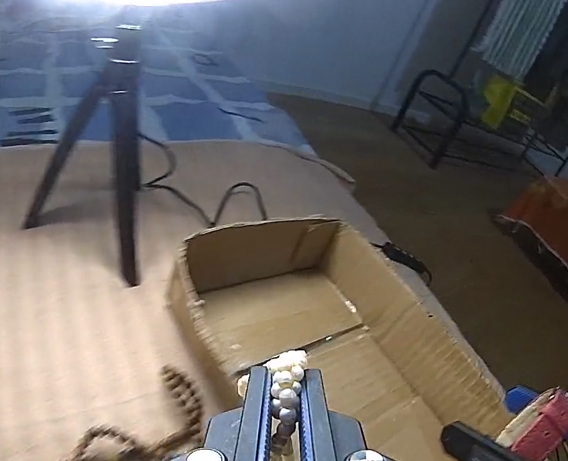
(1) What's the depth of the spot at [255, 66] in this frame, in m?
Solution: 1.71 m
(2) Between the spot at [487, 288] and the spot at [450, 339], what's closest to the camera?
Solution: the spot at [450, 339]
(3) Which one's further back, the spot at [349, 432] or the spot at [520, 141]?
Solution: the spot at [520, 141]
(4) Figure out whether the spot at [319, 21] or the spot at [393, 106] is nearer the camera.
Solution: the spot at [319, 21]
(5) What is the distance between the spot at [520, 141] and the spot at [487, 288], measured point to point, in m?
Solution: 1.35 m
